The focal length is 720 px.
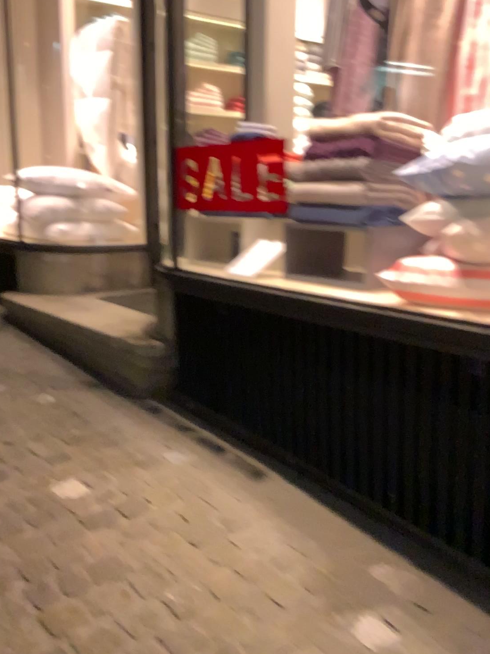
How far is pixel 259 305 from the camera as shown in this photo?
263cm

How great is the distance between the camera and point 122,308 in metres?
3.79

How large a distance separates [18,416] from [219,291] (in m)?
0.96

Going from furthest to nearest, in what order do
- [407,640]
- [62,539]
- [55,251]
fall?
[55,251] > [62,539] > [407,640]

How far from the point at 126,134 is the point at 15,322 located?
135cm

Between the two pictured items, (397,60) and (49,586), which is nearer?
(49,586)

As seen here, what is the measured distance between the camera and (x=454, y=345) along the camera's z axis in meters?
1.94

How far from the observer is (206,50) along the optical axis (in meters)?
4.30

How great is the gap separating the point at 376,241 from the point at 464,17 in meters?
0.87

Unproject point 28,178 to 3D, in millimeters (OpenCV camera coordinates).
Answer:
(-1346, -927, 4508)

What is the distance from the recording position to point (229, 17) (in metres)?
4.16

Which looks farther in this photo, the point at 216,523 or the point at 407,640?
the point at 216,523

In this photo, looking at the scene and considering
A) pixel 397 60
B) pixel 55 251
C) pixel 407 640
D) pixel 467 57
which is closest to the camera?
pixel 407 640

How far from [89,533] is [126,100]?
3.11 meters

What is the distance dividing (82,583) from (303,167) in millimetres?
1502

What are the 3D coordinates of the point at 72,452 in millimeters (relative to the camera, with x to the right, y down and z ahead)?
(-619, 451, 2579)

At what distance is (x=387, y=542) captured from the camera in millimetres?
2044

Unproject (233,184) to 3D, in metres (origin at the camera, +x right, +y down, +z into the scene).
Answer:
(-0.04, -0.52, 2.64)

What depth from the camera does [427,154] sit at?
87.2 inches

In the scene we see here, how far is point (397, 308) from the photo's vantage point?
83.5 inches

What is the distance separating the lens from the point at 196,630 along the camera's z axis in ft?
5.51

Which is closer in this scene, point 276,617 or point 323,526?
point 276,617

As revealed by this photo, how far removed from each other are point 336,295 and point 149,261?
167 cm
